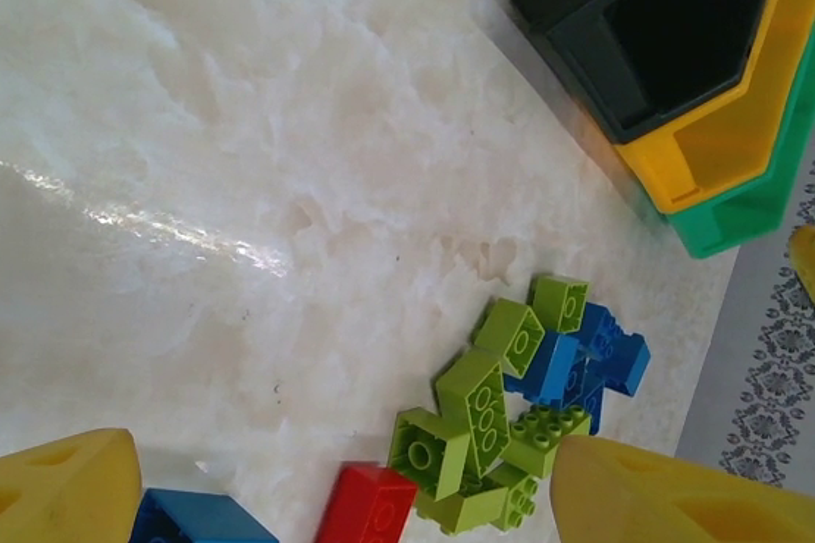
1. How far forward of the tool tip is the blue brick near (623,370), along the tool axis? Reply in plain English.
I'd say 282 mm.
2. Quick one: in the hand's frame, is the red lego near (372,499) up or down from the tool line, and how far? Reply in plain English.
Around 135 mm down, I think.
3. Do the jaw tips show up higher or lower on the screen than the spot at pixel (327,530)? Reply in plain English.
In the photo, the jaw tips appear higher than the spot at pixel (327,530).
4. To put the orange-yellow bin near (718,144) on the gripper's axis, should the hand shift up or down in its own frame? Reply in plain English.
You'd move down.
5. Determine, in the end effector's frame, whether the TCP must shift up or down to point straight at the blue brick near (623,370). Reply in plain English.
The gripper should go down.
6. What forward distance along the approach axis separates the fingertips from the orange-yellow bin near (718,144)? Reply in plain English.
Estimated 328 mm.
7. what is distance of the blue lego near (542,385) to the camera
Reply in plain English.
It's 327 mm away.
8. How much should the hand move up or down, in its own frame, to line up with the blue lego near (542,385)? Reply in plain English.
Move 140 mm down.
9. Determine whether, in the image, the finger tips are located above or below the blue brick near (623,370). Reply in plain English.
The finger tips appear below the blue brick near (623,370) in the image.
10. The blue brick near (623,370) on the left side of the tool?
no
